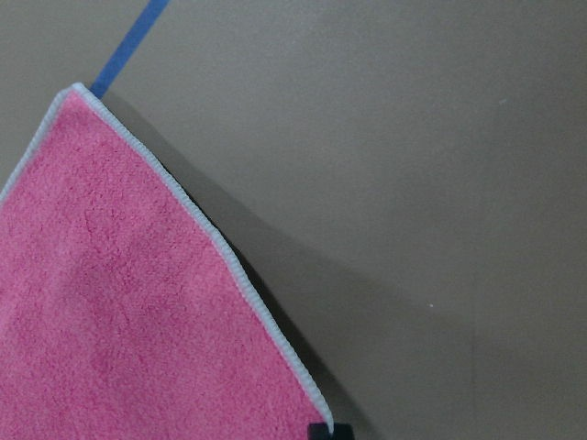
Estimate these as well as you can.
Please tell me the depth of point x=174, y=423 as seen from the camera. Answer: 20.4 cm
Quick one: depth of point x=260, y=416? Answer: 18.6 cm
Depth to point x=234, y=415, please. Answer: 19.1 cm
What distance is there between point x=260, y=416 and point x=234, y=415? Answer: 1.4 cm
Give the range difference of point x=168, y=236 relative to point x=404, y=199. Answer: 2.9 cm
Point x=132, y=318 — depth? Answer: 21.4 cm
What's the distance to point x=264, y=140 from the camera position? Answer: 20.5 cm
